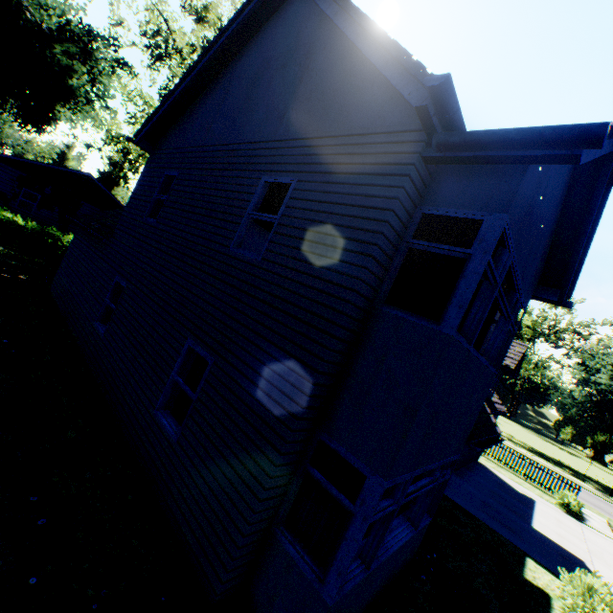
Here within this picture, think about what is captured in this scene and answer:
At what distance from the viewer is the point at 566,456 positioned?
165ft

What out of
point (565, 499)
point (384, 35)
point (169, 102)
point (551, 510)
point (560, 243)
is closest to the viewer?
point (384, 35)

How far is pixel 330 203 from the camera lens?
4734 millimetres

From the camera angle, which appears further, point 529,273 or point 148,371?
point 148,371

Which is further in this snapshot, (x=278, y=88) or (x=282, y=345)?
(x=278, y=88)

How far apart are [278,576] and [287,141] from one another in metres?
7.04

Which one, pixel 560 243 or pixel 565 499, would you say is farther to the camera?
pixel 565 499

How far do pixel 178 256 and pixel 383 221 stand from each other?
5.17 m

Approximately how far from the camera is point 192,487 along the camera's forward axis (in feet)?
15.7

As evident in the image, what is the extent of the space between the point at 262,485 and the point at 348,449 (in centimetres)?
121

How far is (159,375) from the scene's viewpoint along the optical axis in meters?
6.28

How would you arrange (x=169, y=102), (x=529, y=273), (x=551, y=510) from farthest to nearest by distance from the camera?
(x=551, y=510)
(x=169, y=102)
(x=529, y=273)

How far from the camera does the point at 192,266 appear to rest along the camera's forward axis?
22.1ft

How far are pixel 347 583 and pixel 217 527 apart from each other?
1.86 metres

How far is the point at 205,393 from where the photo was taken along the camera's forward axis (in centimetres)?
525

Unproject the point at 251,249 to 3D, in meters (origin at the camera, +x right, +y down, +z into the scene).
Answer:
(-2.63, -2.72, 14.62)

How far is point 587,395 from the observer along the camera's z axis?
241 feet

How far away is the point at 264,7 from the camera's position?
7742 millimetres

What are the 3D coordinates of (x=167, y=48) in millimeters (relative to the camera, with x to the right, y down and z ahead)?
(-8881, -16449, 19531)

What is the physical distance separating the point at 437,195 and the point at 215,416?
4728 millimetres

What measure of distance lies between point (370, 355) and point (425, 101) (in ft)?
10.4

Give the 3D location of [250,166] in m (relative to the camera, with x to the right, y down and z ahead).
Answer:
(-1.18, -2.96, 6.47)

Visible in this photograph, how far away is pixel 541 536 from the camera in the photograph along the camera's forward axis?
37.5 ft
